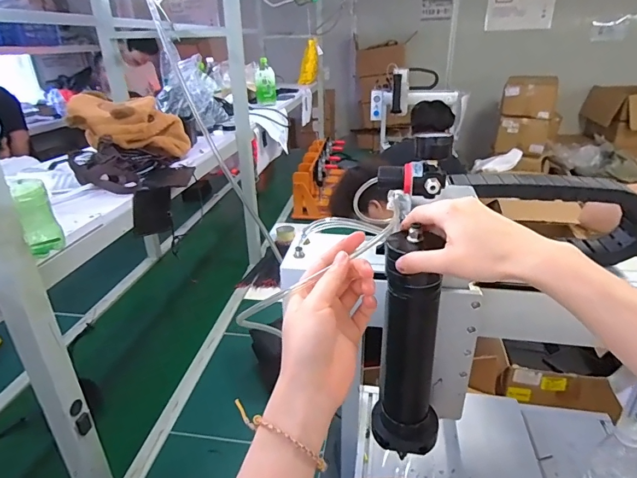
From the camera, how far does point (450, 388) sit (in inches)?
20.85

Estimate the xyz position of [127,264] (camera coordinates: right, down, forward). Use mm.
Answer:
(-807, 107, 1732)

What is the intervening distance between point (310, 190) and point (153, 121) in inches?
46.62

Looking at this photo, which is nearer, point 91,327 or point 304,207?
point 91,327

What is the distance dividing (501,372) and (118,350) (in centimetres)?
130.7

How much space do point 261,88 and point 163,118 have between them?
3.912 feet

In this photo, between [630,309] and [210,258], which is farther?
[210,258]

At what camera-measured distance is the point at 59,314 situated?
1.339 meters

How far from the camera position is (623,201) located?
21.39 inches

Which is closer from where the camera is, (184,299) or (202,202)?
(184,299)

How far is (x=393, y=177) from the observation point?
18.65 inches

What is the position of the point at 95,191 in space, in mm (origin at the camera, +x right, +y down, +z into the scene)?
(-486, -104, 894)

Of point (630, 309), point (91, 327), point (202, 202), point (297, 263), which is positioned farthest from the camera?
point (202, 202)

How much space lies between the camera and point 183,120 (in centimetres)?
132.1

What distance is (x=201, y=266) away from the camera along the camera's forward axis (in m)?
1.999

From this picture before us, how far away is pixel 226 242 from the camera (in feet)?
7.260

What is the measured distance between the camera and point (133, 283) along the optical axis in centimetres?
167.3

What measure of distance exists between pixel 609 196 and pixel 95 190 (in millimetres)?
941

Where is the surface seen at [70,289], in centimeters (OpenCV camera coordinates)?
(-86.1, 17.6, 142.8)

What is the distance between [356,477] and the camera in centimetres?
69.0

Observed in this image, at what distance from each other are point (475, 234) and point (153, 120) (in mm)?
936

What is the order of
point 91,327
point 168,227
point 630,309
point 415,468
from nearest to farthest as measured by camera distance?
1. point 630,309
2. point 415,468
3. point 168,227
4. point 91,327

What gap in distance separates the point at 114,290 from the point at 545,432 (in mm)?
1505
